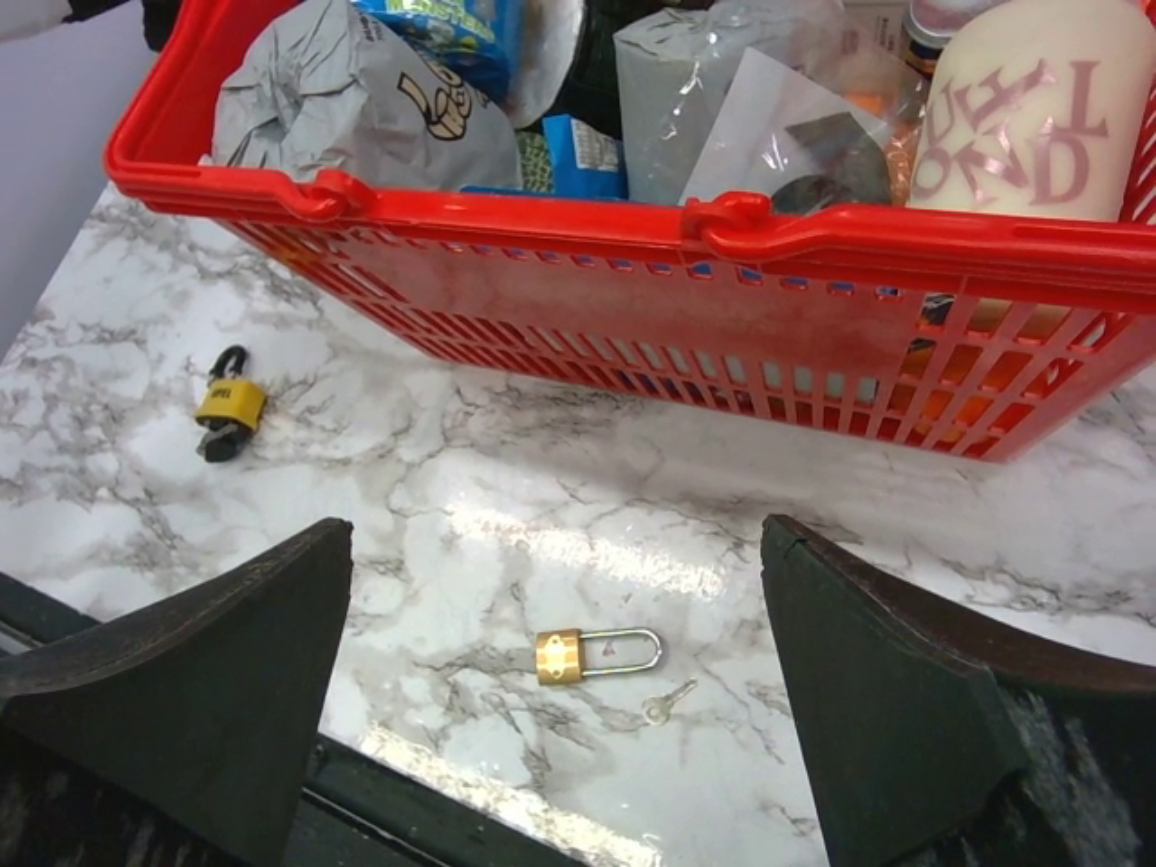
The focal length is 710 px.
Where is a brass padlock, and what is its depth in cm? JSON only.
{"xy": [560, 649], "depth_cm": 40.7}
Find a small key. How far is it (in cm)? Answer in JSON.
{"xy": [656, 708], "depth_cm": 39.0}
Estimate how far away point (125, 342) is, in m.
0.650
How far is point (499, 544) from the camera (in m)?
0.456
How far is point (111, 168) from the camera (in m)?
0.312
